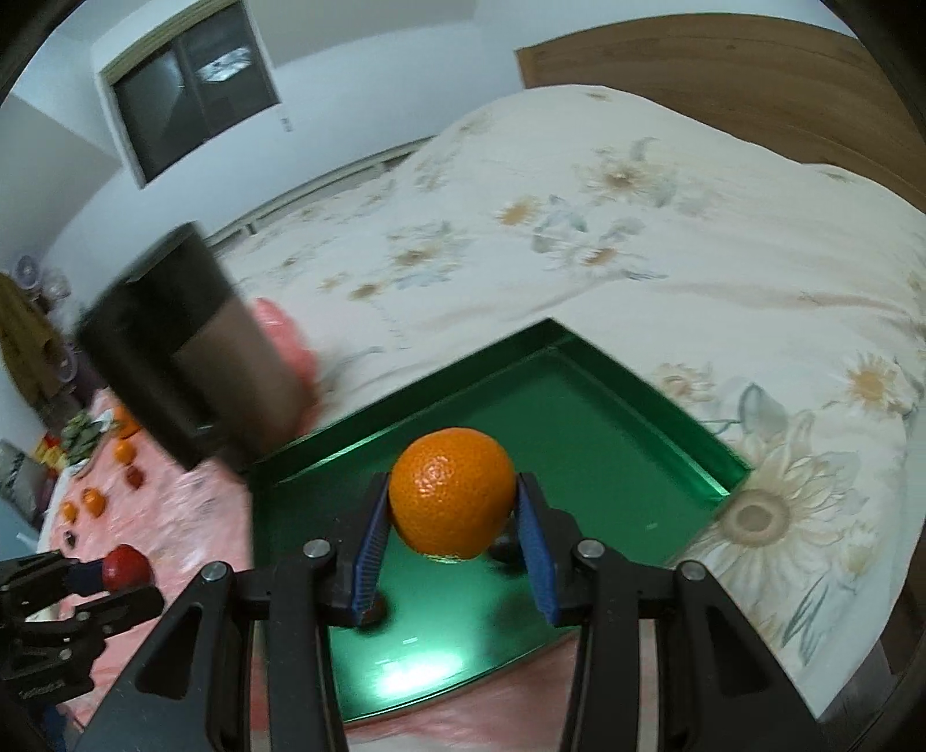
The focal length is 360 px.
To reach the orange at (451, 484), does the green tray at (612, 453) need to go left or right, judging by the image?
Left
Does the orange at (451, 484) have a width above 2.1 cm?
Yes
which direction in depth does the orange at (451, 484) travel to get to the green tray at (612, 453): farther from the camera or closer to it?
Farther
